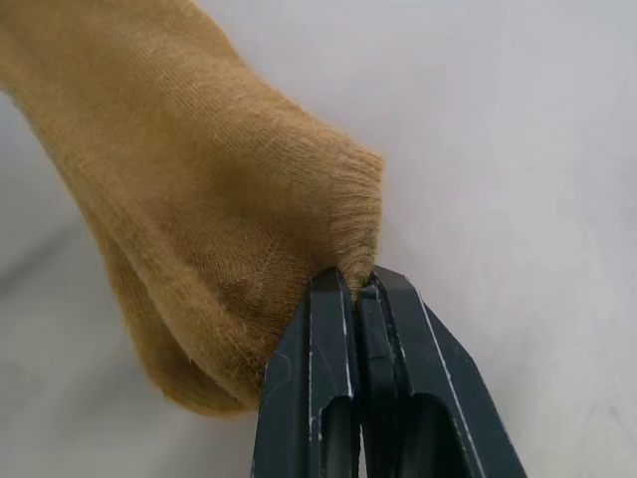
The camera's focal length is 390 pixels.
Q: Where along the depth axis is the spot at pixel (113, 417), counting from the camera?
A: Depth: 95 mm.
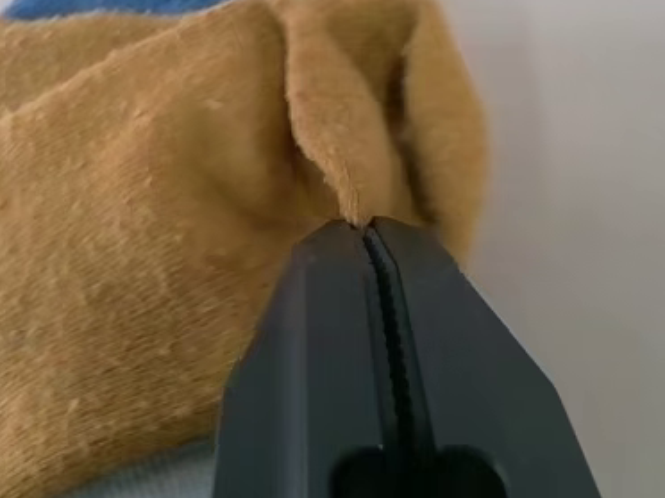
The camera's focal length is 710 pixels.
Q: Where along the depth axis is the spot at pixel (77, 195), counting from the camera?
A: Depth: 103 mm.
